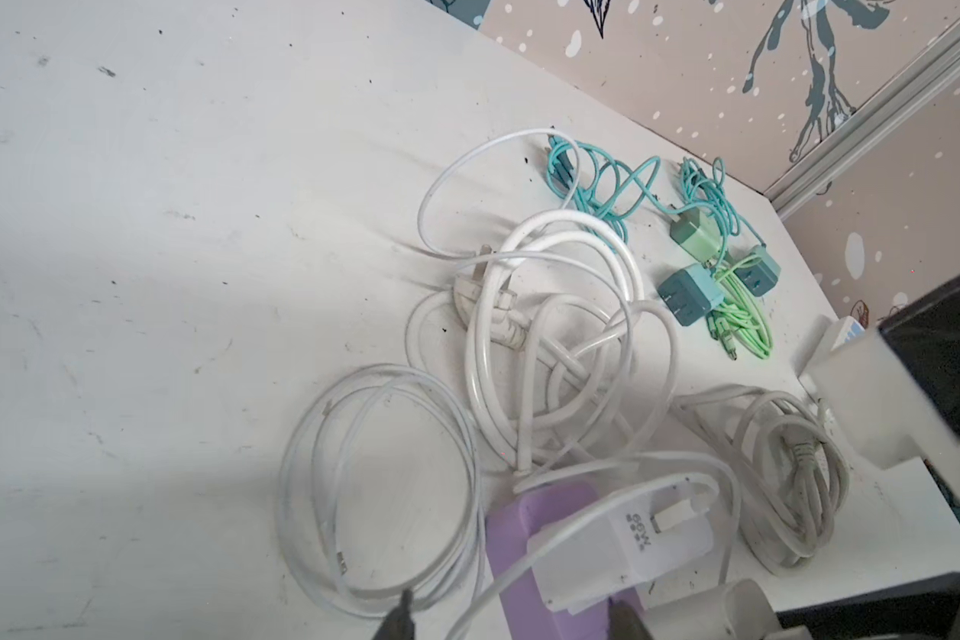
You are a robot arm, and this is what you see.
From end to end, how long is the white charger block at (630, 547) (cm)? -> 7.2 cm
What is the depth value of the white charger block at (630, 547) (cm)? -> 17.9 cm
